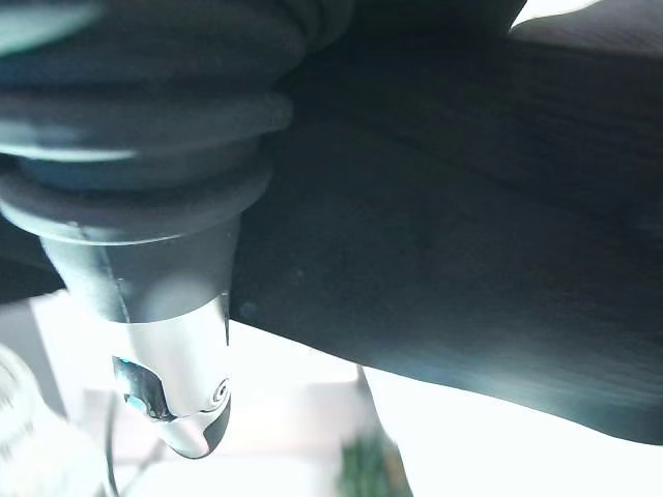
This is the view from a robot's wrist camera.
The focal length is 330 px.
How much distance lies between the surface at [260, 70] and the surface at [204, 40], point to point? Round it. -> About 1 centimetre.
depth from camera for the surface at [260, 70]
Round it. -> Depth: 7 centimetres.
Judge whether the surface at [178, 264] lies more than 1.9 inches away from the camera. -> Yes
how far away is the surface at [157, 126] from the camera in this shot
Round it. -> Close to 7 centimetres.
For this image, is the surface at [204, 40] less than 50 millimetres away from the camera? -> No
